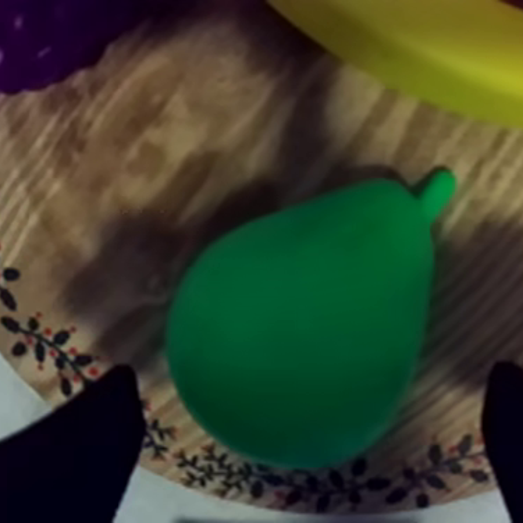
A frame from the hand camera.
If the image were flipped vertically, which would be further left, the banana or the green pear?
the green pear

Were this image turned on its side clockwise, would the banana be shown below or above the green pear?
below

